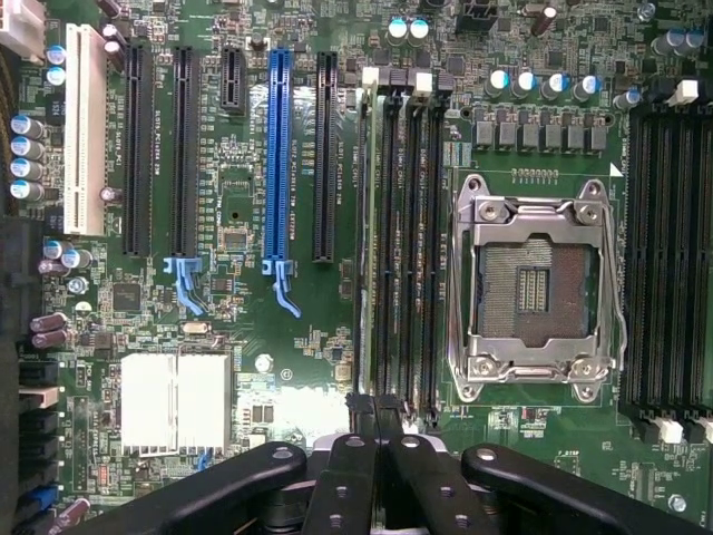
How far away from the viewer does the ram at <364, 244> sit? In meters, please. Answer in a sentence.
The camera is 0.197 m from the ram at <364, 244>.
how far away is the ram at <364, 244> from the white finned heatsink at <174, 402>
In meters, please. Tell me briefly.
About 0.107 m apart.
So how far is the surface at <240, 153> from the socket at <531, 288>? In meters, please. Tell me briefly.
Just about 0.145 m.
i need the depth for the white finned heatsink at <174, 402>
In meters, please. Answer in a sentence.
It's roughly 0.188 m from the lens.
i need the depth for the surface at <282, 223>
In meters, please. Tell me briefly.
0.188 m from the camera.
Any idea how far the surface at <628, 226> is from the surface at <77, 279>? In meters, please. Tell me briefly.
Estimated: 0.252 m.
